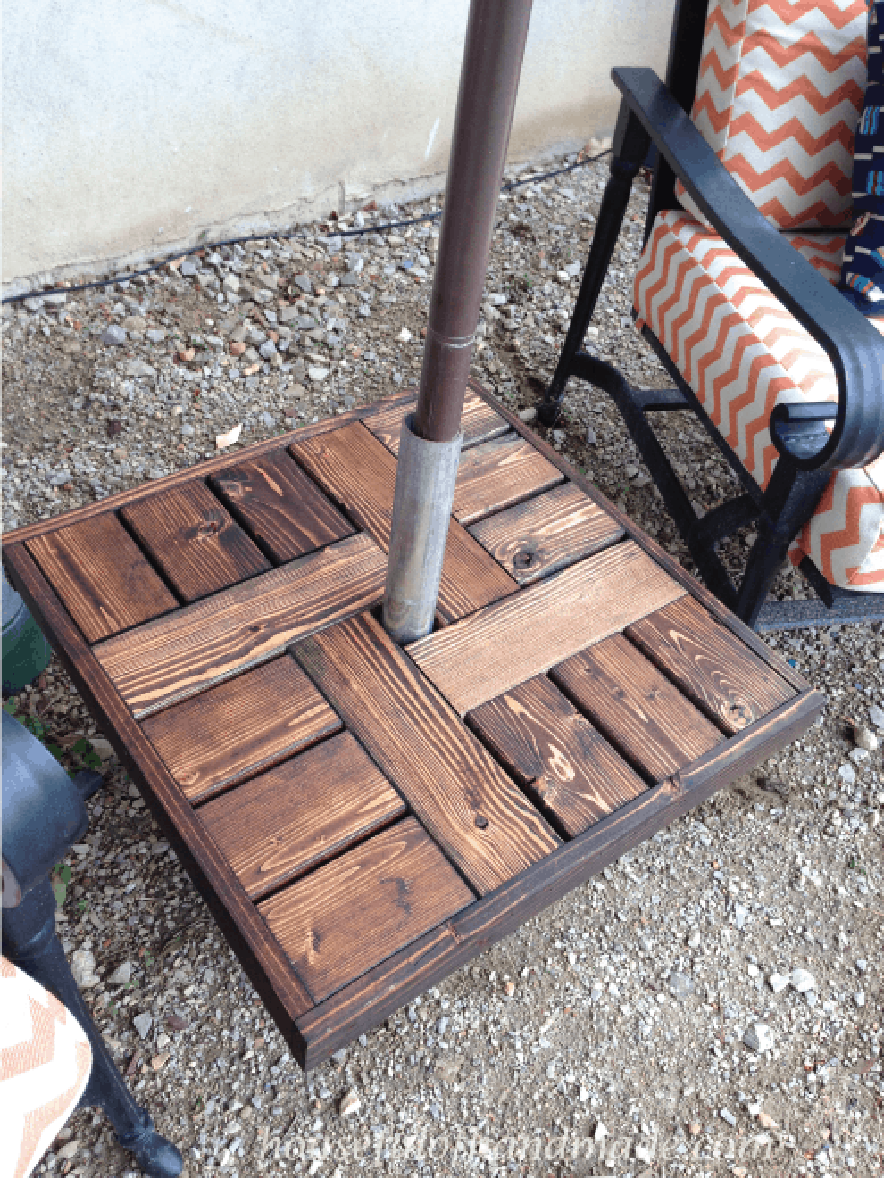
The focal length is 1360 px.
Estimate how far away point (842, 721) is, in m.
1.942
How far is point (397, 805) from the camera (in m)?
1.408
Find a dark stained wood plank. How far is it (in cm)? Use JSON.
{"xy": [540, 884], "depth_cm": 136.3}
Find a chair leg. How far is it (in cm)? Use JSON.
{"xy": [599, 256], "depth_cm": 203.6}
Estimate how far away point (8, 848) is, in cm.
105.2
